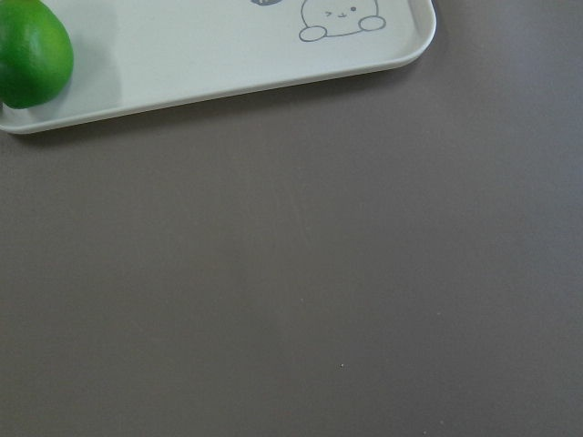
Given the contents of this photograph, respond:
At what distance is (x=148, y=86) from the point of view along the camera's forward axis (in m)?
0.285

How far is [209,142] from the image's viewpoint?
27.6cm

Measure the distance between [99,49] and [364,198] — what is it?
21.0 cm

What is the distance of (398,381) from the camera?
0.236 metres

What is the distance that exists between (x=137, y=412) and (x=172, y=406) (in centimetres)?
2.0

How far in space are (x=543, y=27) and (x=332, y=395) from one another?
279 mm

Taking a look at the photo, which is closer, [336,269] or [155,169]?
[336,269]

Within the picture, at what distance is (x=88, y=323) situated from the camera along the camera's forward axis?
0.821 feet

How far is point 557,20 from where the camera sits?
0.289 meters

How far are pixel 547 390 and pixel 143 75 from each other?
31.4 cm

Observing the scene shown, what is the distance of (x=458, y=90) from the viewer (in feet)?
0.915

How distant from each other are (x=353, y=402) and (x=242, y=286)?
0.090 metres

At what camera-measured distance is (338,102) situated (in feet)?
0.919

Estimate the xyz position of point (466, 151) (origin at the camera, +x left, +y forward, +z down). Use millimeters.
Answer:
(-111, 268, -44)

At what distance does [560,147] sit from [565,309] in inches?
3.96

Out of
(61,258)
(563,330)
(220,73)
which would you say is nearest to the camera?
(563,330)

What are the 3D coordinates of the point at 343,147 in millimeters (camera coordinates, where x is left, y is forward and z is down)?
(-33, 272, -47)

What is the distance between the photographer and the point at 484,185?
262 millimetres

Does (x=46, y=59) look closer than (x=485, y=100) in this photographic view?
Yes

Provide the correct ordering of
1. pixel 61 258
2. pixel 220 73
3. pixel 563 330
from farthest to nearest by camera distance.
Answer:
pixel 220 73 → pixel 61 258 → pixel 563 330

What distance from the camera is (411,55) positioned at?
274mm

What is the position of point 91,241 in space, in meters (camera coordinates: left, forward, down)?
(0.124, 0.263, 0.013)
